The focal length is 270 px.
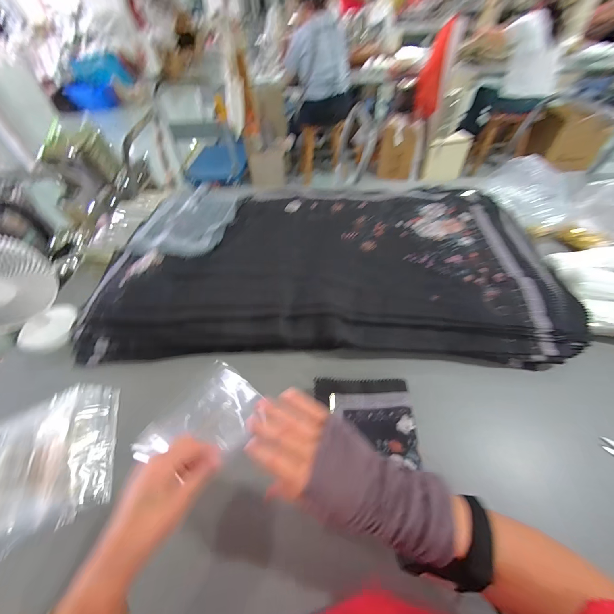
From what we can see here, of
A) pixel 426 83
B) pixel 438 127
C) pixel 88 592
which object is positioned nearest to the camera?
pixel 88 592

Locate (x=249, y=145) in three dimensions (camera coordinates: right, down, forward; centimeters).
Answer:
(-48.1, -134.5, 224.3)

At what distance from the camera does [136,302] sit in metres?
0.609

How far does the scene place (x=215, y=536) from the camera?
411 mm

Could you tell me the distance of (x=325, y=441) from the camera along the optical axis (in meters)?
0.284

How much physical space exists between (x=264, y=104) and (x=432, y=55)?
49.79 inches

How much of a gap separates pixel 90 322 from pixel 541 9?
9.594ft

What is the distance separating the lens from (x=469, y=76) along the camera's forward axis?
203.8 cm

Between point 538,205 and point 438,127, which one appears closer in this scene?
point 538,205

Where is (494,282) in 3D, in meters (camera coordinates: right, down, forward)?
(0.411, -0.054, 0.591)

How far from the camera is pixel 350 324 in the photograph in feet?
1.842

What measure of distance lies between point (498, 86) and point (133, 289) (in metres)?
2.785

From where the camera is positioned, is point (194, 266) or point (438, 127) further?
point (438, 127)

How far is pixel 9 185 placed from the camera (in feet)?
2.802

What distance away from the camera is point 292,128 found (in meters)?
2.255

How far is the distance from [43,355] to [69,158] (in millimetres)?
920

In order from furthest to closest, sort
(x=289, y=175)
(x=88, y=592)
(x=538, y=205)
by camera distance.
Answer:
(x=289, y=175) > (x=538, y=205) > (x=88, y=592)

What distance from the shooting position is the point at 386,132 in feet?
7.192

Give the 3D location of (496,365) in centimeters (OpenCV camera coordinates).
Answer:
(39.6, 12.2, 56.1)

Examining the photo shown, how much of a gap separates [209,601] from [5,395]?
0.567m

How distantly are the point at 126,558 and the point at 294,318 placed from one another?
16.54 inches

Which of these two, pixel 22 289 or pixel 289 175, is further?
pixel 289 175

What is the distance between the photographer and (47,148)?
1.105 metres
